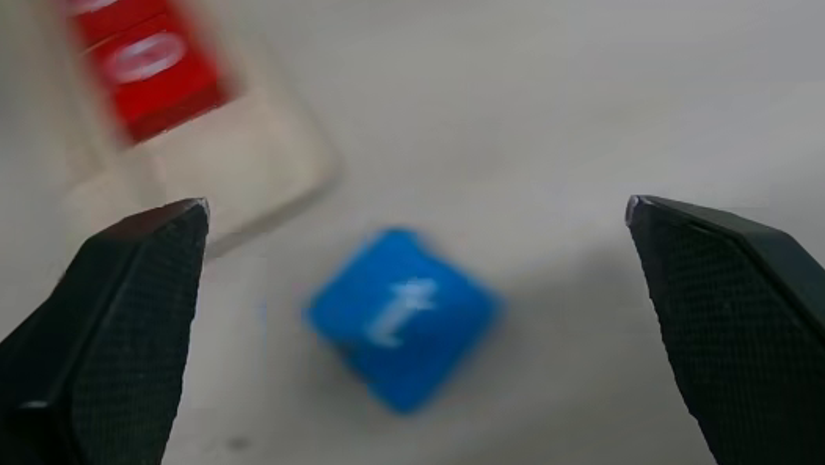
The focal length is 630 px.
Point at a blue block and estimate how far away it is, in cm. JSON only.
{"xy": [403, 314], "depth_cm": 13.1}
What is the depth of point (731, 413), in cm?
7.4
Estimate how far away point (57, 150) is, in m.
0.16
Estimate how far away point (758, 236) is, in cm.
7.5
